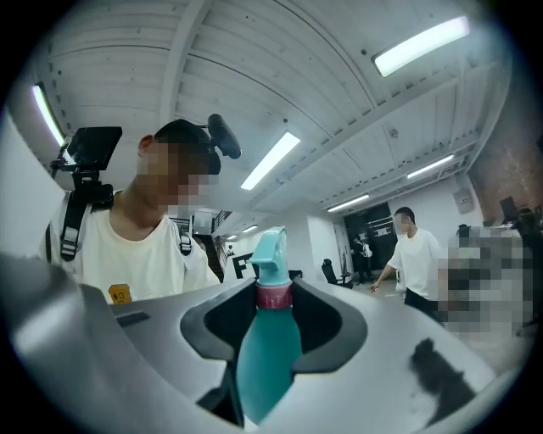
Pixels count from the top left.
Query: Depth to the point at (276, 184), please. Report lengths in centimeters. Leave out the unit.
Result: 269
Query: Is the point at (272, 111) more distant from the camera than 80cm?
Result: Yes.
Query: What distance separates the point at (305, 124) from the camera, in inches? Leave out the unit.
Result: 56
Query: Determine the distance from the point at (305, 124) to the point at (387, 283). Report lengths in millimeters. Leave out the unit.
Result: 4655
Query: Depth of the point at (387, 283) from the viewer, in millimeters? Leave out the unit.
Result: 2886
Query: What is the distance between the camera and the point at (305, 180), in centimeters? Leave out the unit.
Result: 275
